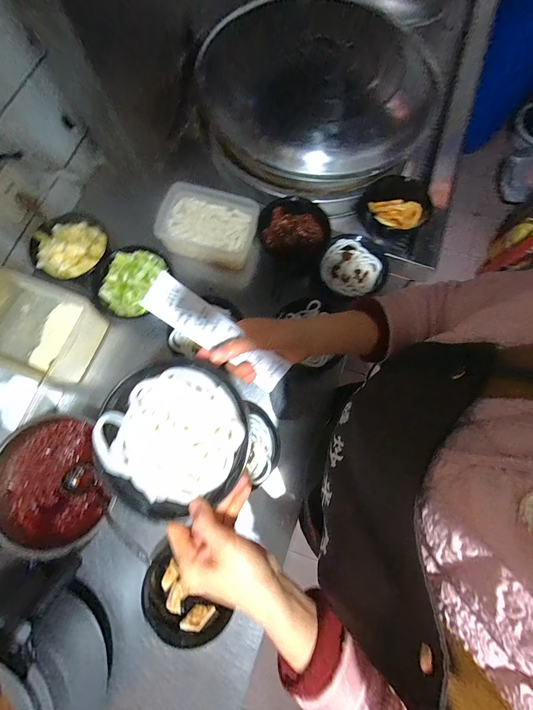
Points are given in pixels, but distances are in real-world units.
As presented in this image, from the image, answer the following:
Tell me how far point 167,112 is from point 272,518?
1079 millimetres

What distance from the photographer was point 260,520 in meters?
0.580

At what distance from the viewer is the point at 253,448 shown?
565mm

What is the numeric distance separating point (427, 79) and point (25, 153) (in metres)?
1.026

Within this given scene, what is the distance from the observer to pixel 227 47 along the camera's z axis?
79.9 centimetres

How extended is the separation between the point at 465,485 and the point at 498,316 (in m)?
0.127

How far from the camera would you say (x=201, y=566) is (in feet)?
0.868

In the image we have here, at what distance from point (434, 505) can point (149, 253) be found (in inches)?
26.14

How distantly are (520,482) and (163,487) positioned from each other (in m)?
0.311

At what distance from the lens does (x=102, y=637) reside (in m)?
0.499

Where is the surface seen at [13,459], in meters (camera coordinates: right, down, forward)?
(-0.500, 0.206, 0.552)

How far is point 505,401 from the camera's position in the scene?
0.177 meters

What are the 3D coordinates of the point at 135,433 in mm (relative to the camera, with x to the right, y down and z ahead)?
(-147, 88, 315)

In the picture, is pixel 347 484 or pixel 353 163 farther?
pixel 353 163

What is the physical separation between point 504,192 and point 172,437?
8.109 ft

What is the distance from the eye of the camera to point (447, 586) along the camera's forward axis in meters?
0.158

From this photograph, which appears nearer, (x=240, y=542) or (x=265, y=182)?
(x=240, y=542)

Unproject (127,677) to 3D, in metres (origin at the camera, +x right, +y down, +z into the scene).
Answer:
(-0.256, 0.594, 0.513)

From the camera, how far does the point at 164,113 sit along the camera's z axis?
77.6 cm

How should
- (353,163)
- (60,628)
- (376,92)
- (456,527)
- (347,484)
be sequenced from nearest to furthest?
1. (456,527)
2. (347,484)
3. (60,628)
4. (353,163)
5. (376,92)

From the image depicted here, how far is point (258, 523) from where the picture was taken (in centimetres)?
57.6

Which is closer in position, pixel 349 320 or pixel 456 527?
pixel 456 527

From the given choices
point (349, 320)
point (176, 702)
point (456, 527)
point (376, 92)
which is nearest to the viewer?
point (456, 527)
